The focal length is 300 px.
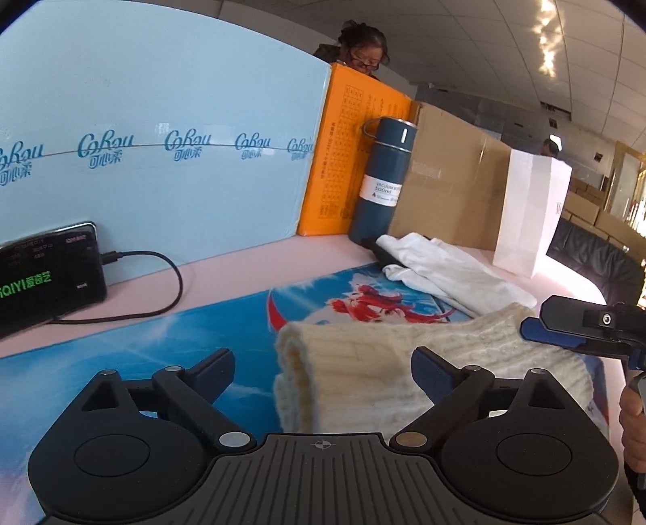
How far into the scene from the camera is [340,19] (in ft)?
9.484

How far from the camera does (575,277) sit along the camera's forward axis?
747mm

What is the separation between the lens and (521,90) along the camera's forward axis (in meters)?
3.151

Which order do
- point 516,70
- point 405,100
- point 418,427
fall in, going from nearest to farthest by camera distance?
point 418,427
point 405,100
point 516,70

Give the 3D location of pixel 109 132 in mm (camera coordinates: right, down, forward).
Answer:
(-183, -123, 185)

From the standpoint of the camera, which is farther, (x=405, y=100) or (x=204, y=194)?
(x=405, y=100)

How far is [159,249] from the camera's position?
0.282m

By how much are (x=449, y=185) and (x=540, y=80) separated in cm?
400.0

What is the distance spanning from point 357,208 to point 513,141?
5.875 metres

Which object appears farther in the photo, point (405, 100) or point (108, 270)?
point (405, 100)

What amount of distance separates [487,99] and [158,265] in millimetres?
6094

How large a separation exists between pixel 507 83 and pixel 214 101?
4.908 metres

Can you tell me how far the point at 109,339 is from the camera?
19.2 centimetres

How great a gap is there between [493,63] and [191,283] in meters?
4.419

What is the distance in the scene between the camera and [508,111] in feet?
13.648

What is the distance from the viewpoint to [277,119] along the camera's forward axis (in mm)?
337

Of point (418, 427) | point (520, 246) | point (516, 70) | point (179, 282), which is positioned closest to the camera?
point (418, 427)

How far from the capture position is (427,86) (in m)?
4.793

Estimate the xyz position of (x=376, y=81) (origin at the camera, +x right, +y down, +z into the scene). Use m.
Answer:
(0.088, -0.332, 0.427)

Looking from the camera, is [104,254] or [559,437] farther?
[104,254]

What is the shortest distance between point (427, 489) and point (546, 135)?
20.519 ft

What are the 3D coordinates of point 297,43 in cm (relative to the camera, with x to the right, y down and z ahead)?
(-39.1, -338.7, 337.5)

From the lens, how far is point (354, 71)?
0.391m
